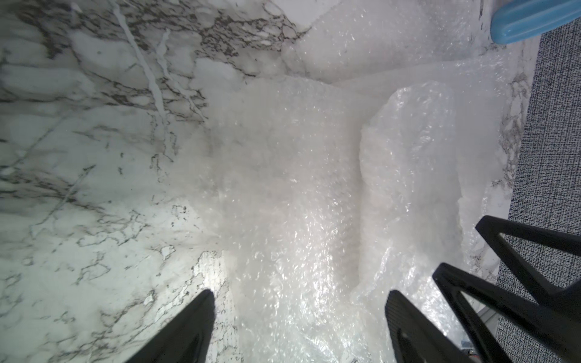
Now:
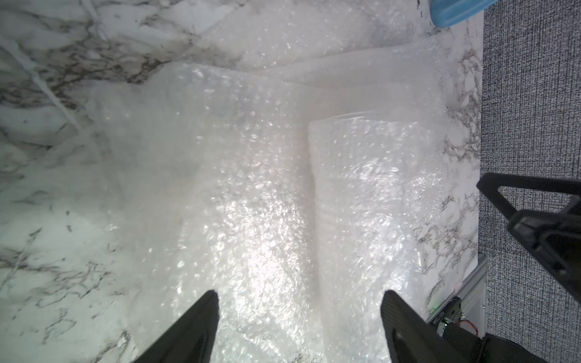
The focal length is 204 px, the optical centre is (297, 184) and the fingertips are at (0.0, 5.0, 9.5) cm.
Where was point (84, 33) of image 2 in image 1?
out of view
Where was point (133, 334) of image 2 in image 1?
[161, 294]
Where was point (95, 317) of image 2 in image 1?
[128, 268]
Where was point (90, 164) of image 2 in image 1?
[150, 110]
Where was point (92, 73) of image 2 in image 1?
[168, 18]
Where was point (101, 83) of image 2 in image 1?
[175, 29]
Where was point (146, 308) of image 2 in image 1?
[175, 271]
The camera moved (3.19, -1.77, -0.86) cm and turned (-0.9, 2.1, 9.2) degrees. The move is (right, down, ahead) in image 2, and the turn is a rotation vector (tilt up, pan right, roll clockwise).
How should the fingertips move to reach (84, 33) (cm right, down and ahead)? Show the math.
Same point in image 1: out of view, so can't triangulate
Estimated depth ≈ 12.6 cm
Right of the camera ≈ -13.2 cm
Down from the camera ≈ -8.8 cm
From the fingertips = (right, down, depth) - fingertips = (-13.2, -8.8, 12.6) - (0.0, 5.0, 9.5) = (-13.2, -13.8, 3.1) cm
Between the fingers? no
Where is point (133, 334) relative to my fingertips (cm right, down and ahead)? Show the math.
Same point in image 1: (161, 294)
Lens distortion: small
Without the rotation = (161, 294) rotated by (0.9, -2.1, -9.2) degrees = (171, 314)
Disparity in x = 171 - 133 = 38 px
Pixels from centre = 171 - 297 = -126 px
Depth = (focal length · move right - pixels from centre · move ahead) / disparity = (204 · 3.19 - (-126) · (-0.86)) / 38 = (650.76 - 108.36) / 38 = 542.4 / 38 = 14.3 cm
Right of the camera ≈ -11.6 cm
Down from the camera ≈ 9.8 cm
From the fingertips = (right, down, depth) - fingertips = (-11.6, 9.8, 14.3) - (0.0, 5.0, 9.5) = (-11.6, 4.8, 4.8) cm
Between the fingers? no
